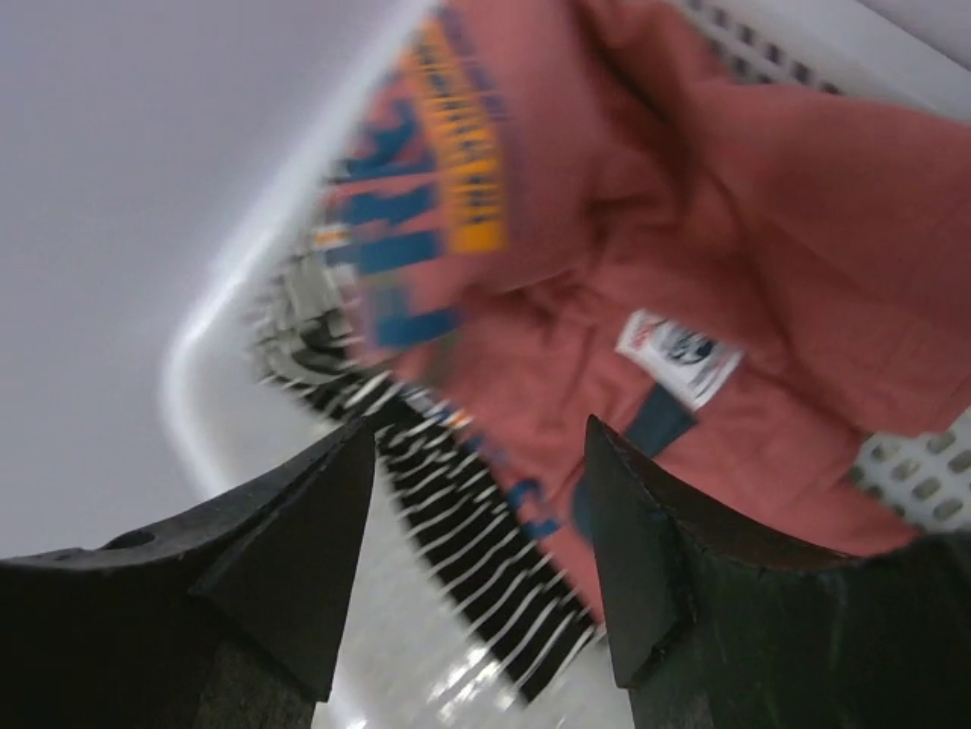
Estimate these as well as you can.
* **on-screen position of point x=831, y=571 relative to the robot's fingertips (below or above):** below
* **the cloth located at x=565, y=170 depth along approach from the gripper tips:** 8.7 cm
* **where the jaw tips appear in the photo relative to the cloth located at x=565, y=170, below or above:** below
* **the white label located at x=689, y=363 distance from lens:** 22.6 cm
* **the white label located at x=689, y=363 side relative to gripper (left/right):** right
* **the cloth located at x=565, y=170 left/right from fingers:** 2.6 cm right
